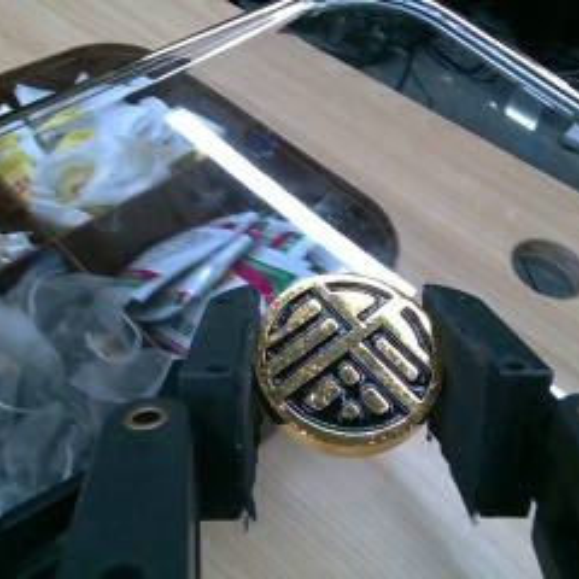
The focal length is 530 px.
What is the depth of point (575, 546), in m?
0.064
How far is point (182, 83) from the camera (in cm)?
32.5
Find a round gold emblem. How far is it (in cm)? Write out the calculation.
Position in the image: (348, 367)
Endpoints: (348, 276), (348, 454)
Size in the image = 454 - 276 = 178 px
True size: about 3.2 cm
Depth = focal length * true size / size in the image = 530 * 3.2 / 178 = 9.5 cm
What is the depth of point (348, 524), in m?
0.231
